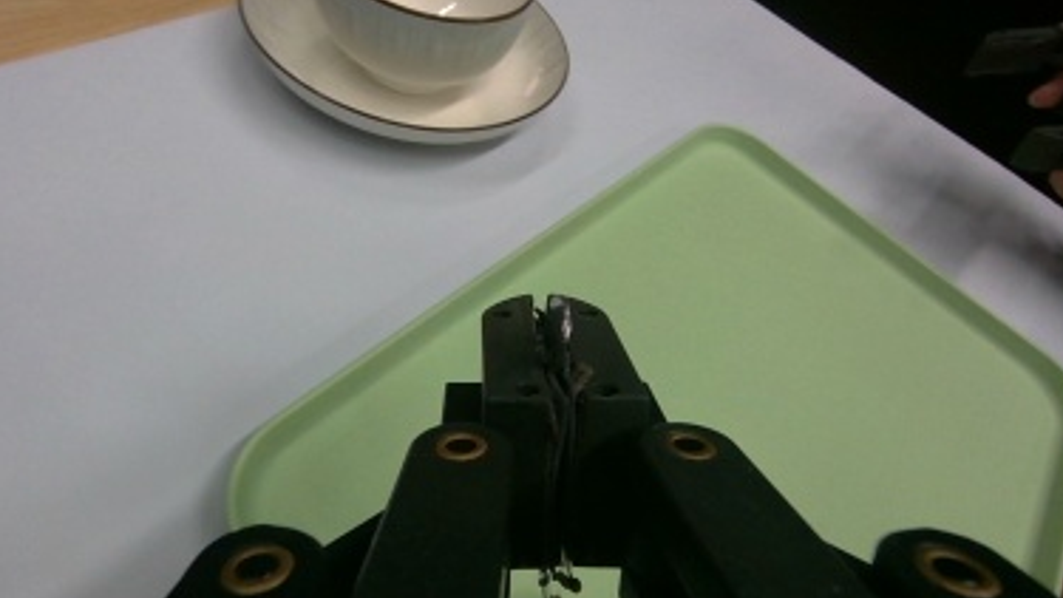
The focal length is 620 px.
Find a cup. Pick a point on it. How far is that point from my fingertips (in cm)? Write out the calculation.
Where the fingertips would meet: pixel (534, 370), depth ≈ 11.4 cm
Cup: pixel (426, 38), depth ≈ 28.1 cm
Ahead = object depth - fingertip depth = 28.1 - 11.4 = 16.7 cm
Right of the fingertips ≈ -3.5 cm
Down from the fingertips ≈ -14.1 cm
Distance = sqrt(ahead^2 + right^2 + down^2) = sqrt(16.7^2 + (-3.5)^2 + (-14.1)^2) = 22.1 cm
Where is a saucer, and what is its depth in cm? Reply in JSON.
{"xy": [296, 43], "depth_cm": 33.3}
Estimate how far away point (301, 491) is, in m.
0.212
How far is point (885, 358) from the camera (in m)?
0.330
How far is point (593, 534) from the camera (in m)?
0.086
